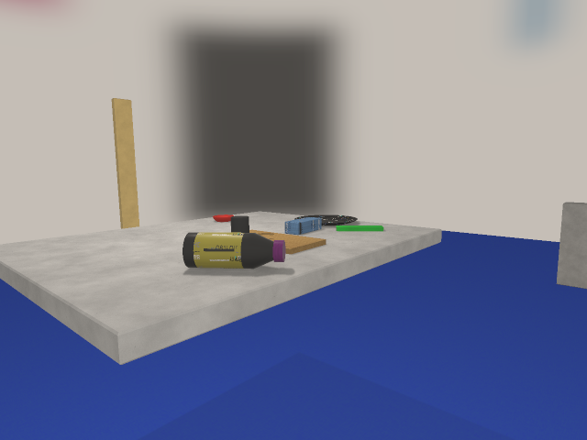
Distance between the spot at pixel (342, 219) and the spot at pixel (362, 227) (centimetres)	16.0
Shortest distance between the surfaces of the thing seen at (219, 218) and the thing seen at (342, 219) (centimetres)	16.4
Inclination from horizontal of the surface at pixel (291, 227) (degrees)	89
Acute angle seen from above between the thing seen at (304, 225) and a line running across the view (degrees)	53
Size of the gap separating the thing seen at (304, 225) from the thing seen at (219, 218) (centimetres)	22.4
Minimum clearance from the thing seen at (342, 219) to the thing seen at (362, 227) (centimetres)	1.8
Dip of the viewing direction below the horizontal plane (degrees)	8
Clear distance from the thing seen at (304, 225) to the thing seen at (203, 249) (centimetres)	24.4
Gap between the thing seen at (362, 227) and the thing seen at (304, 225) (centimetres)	3.3
